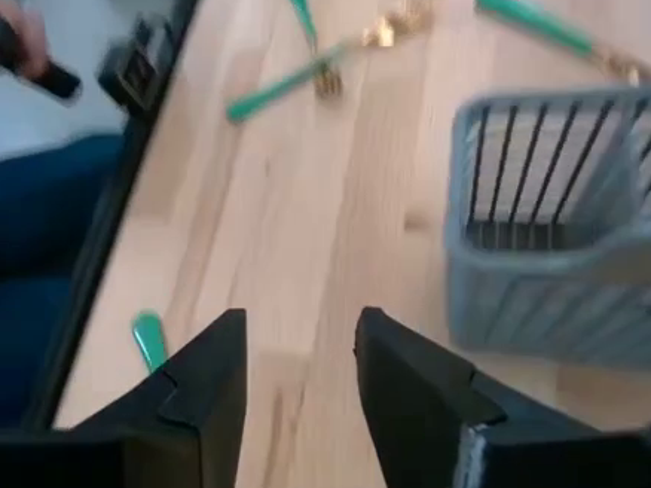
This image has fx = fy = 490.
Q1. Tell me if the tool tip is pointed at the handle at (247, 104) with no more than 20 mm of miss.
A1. No

